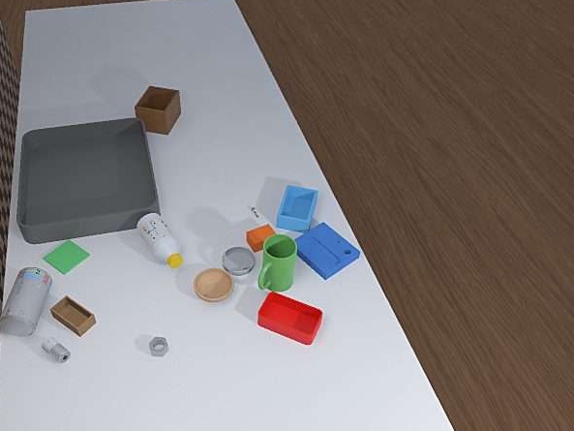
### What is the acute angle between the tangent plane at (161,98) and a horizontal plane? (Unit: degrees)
90°

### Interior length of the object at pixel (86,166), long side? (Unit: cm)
34 cm

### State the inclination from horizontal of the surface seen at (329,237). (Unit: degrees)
0°

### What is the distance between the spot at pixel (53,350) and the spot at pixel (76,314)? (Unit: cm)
10 cm

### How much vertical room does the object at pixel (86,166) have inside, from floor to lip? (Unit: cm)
5 cm

